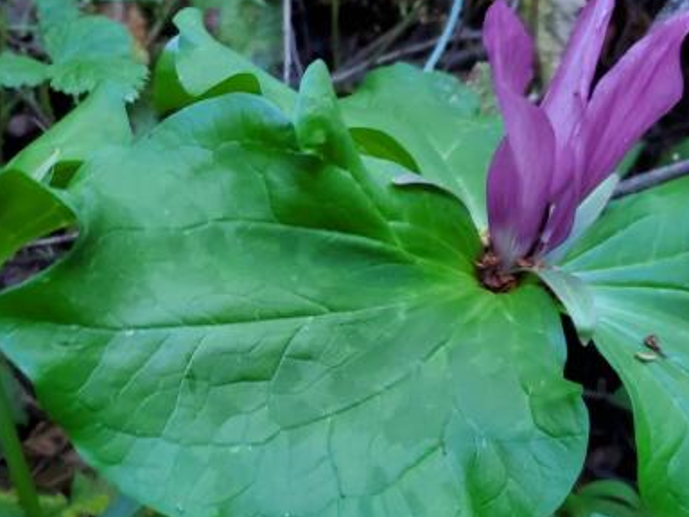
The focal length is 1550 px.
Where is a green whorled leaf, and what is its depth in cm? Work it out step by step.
Location: (291, 349)
Edges: (76, 246), (571, 478)
Size in the image = sqrt((571 - 76)^2 + (478 - 246)^2) = 547 px
Physical size ≈ 12.3 cm
Distance from the camera = focal length * physical size / size in the image = 1550 * 12.3 / 547 = 34.9 cm
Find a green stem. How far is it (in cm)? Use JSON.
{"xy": [6, 429], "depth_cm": 38.9}
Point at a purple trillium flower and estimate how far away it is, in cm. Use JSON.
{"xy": [567, 121], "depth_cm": 36.9}
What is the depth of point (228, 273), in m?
0.35
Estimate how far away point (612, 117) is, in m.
0.36
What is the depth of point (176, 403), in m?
0.34
